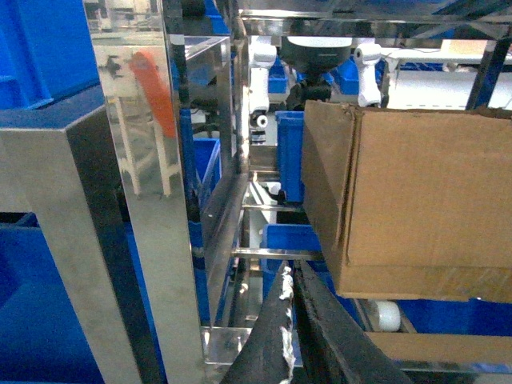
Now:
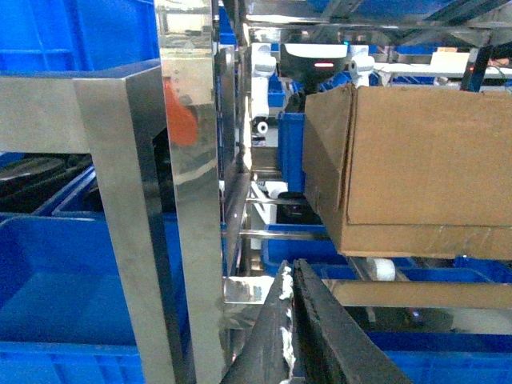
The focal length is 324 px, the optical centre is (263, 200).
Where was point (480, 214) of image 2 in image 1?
[498, 253]
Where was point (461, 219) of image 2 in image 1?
[476, 259]
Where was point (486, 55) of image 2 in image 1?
[505, 47]
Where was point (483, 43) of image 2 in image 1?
[501, 36]
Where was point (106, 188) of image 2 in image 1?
[56, 250]
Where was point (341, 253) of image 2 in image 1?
[339, 294]
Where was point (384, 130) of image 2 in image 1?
[391, 163]
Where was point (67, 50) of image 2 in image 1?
[10, 76]
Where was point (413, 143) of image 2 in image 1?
[424, 177]
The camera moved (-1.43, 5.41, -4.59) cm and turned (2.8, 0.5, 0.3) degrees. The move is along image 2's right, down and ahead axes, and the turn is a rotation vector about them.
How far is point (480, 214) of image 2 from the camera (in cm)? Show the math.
In image 1: (498, 253)
Lens distortion: small
Corrected for the turn = (498, 253) rotated by (-2.8, -0.5, -0.3) degrees = (496, 268)
Disparity in y = 268 - 214 = 54 px
Pixels from centre = 268 - 200 = 68 px
Depth = (focal length * move down - pixels from centre * move ahead) / disparity = (324 * 5.41 - 68 * (-4.59)) / 54 = (1752.84 - (-312.12)) / 54 = 2064.96 / 54 = 38.2 cm
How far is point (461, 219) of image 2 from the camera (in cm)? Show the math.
In image 1: (476, 259)
Lens distortion: small
Corrected for the turn = (476, 259) rotated by (-2.8, -0.5, -0.3) degrees = (474, 274)
Disparity in y = 274 - 219 = 55 px
Pixels from centre = 274 - 200 = 74 px
Depth = (focal length * move down - pixels from centre * move ahead) / disparity = (324 * 5.41 - 74 * (-4.59)) / 55 = (1752.84 - (-339.66)) / 55 = 2092.5 / 55 = 38.0 cm
